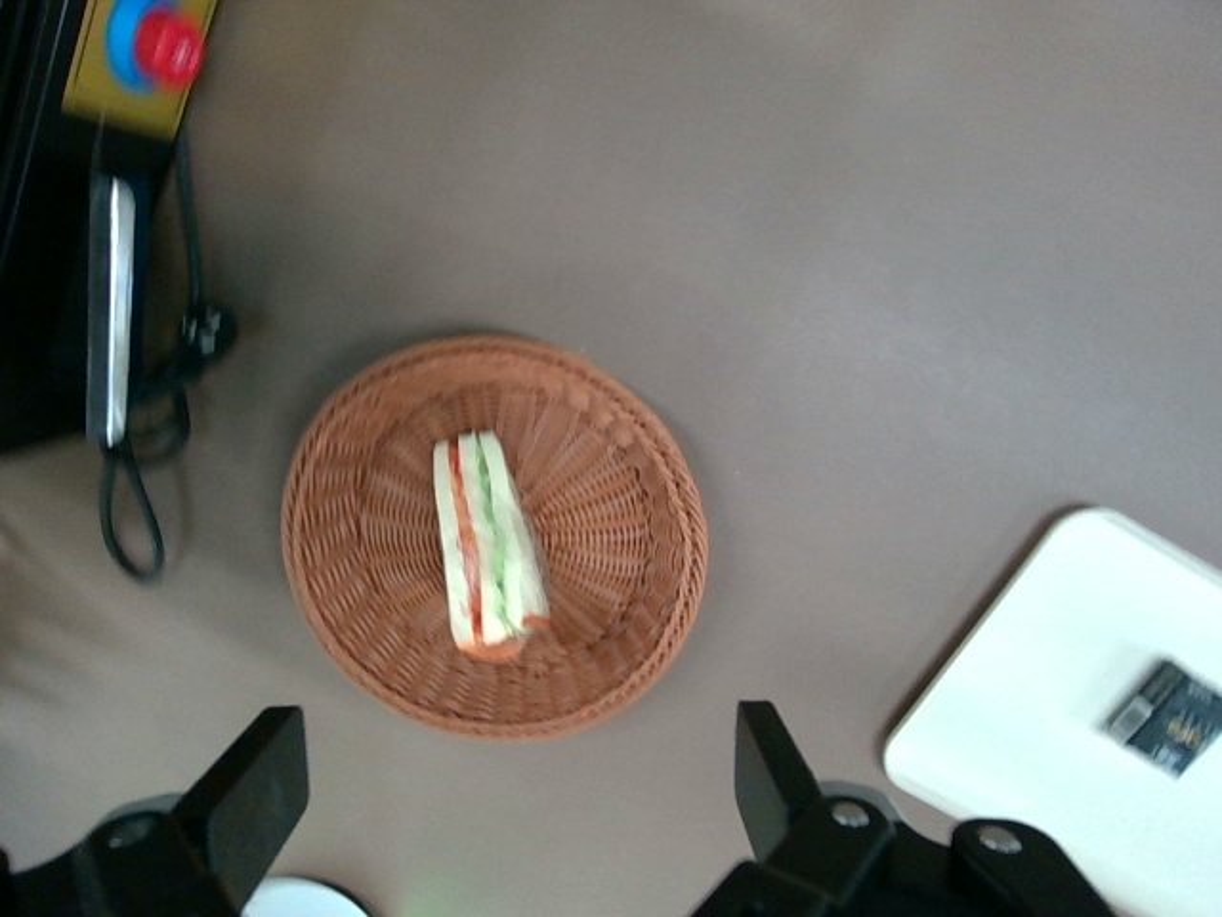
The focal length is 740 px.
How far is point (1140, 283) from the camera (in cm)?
49.2
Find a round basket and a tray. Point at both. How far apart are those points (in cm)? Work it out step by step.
Round basket: at (631, 612), depth ≈ 55.2 cm
Tray: at (1011, 717), depth ≈ 57.7 cm
Gap across the image ≈ 31.2 cm
Depth gap = 57.7 - 55.2 = 2.5 cm
Straight-line distance = sqrt(gap across the image^2 + depth gap^2) = sqrt(31.2^2 + 2.5^2) = 31.3 cm
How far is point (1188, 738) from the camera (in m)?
0.549
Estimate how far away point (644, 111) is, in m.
0.480
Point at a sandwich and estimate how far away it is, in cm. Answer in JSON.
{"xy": [487, 545], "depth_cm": 46.7}
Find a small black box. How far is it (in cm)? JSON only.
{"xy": [1163, 709], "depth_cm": 54.8}
